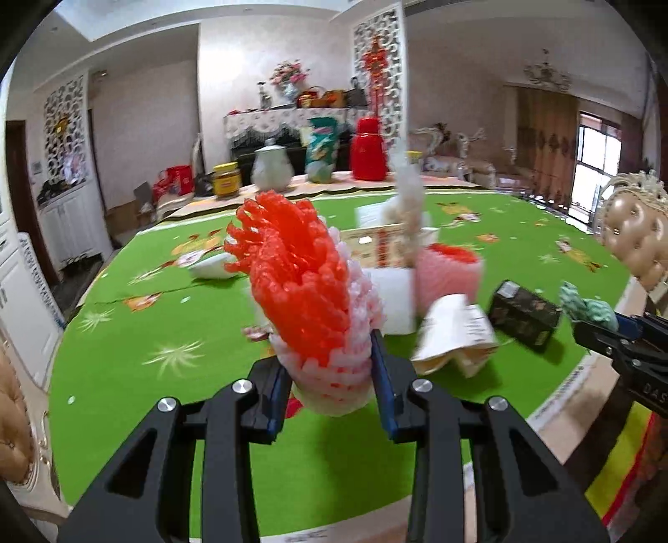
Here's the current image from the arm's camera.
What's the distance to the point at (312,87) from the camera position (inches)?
90.5 inches
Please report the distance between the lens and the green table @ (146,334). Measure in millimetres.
238 millimetres
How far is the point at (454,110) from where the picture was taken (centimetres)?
322.3 centimetres
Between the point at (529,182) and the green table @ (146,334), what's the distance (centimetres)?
550.6 centimetres
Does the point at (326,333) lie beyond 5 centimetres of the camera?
yes
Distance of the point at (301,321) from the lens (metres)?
0.078 metres
